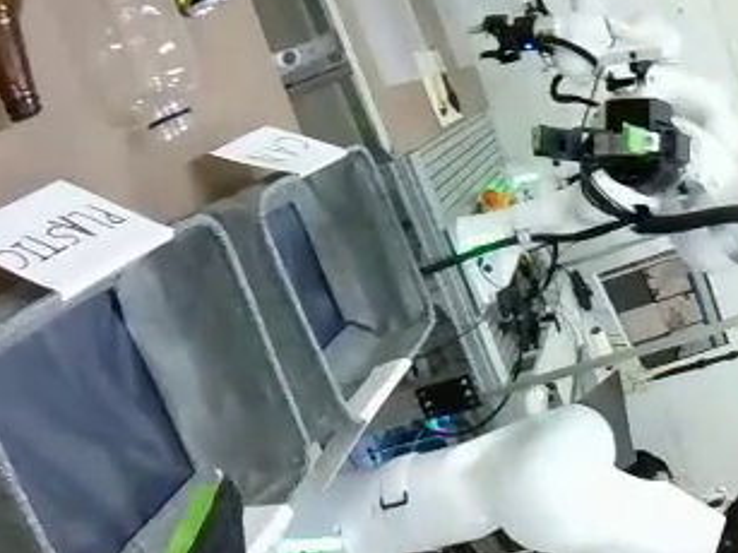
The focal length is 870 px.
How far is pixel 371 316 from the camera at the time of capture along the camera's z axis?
1.002 metres

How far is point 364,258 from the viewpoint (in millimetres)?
988

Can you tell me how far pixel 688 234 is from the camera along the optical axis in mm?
893

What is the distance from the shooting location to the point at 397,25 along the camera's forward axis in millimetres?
2103

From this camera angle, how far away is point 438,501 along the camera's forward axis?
925 millimetres

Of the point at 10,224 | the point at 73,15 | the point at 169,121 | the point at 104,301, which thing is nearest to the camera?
the point at 10,224

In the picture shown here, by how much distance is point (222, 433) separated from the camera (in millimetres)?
688

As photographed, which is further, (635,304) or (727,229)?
(635,304)

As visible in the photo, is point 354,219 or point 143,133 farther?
point 354,219

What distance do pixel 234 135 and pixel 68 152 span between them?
0.272 metres

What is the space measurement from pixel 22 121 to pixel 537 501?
23.33 inches

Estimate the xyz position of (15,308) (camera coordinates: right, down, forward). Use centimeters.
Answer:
(-19.4, 1.7, 45.3)

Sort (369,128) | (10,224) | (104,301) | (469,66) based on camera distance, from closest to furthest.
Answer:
(10,224)
(104,301)
(369,128)
(469,66)

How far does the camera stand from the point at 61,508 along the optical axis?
1.770 feet

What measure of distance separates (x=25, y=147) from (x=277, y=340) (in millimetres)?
259

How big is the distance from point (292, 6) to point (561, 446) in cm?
143.9

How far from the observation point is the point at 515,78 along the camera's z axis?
8.912 feet

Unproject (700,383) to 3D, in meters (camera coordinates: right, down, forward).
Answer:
(1.125, 0.361, 2.802)

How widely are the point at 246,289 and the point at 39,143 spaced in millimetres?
198

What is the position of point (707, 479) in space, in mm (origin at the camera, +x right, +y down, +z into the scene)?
(1199, 720, 2877)

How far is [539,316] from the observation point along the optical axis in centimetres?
233.9

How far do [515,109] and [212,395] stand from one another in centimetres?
223.0

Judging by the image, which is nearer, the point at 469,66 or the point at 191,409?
the point at 191,409
